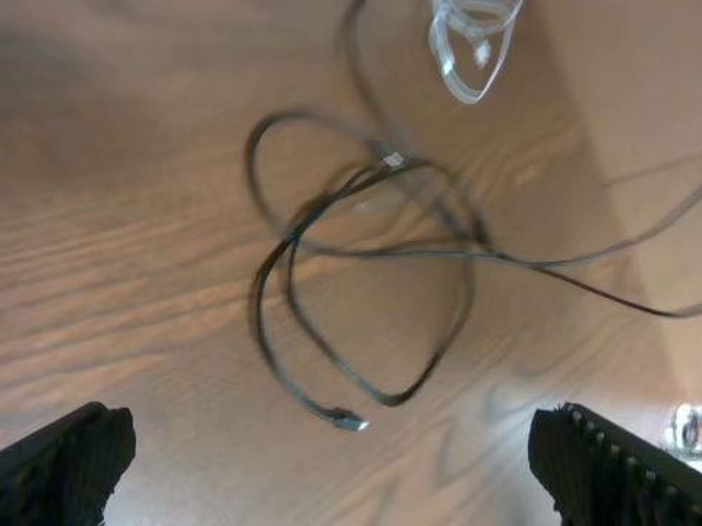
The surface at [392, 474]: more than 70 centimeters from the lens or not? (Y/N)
N.
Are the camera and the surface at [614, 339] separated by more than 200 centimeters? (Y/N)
N.
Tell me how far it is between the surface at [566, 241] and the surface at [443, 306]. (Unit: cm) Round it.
Roughly 29 centimeters.
